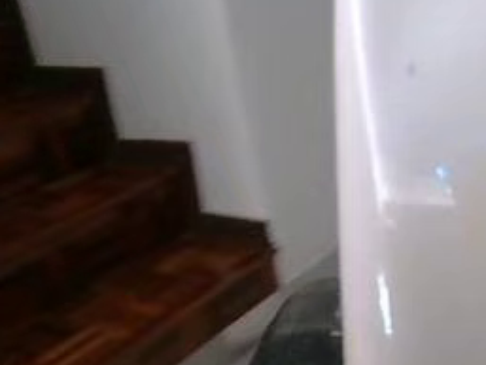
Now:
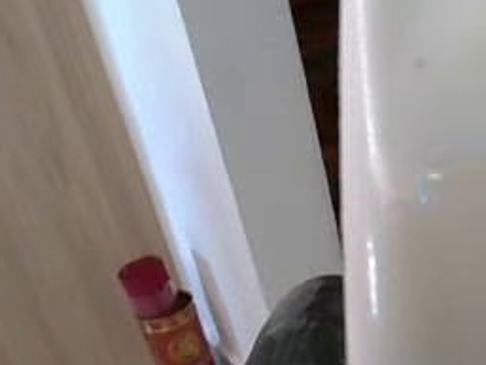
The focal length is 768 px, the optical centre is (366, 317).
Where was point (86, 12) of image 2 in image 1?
out of view
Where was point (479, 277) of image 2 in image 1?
moved
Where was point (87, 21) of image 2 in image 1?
out of view
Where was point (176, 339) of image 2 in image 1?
out of view
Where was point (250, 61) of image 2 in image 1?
out of view
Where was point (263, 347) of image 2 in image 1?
on the gripper
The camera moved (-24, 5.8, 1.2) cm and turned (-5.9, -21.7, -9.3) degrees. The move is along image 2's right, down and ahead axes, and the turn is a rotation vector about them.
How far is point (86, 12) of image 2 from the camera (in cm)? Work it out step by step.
Match in image 1: out of view, so can't triangulate
Depth: about 119.9 cm
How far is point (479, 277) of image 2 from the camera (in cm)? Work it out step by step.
Match in image 1: it moved, so can't triangulate
Depth: about 7.4 cm
